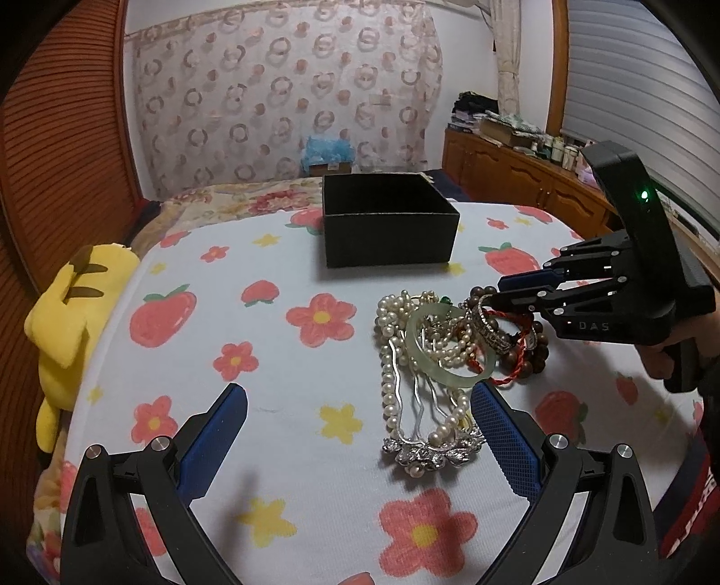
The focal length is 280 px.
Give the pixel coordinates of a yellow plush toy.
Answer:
(66,315)

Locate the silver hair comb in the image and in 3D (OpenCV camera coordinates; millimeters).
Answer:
(427, 450), at (35, 74, 125)

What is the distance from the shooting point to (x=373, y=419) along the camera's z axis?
0.518 feet

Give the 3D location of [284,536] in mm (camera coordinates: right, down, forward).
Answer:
(-40, 120, 103)

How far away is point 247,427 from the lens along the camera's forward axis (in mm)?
150

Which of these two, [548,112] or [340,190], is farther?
[548,112]

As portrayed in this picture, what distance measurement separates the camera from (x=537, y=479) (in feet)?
0.174

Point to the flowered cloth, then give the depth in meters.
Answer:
(280,360), 0.188 meters

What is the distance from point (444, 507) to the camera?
0.381 feet

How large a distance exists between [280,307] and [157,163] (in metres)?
2.227

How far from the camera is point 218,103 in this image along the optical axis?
4.478 ft

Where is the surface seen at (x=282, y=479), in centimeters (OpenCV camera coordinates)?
(-4.3, 9.7, 12.8)

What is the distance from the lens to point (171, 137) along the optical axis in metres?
1.388

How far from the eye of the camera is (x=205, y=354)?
0.189 m

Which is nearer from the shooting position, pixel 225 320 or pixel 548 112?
pixel 225 320

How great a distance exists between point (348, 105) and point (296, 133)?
439 mm

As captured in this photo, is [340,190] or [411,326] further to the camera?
[340,190]

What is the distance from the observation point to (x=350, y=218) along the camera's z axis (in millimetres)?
231

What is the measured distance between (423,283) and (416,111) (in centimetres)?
212.8

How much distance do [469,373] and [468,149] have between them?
6.921 feet
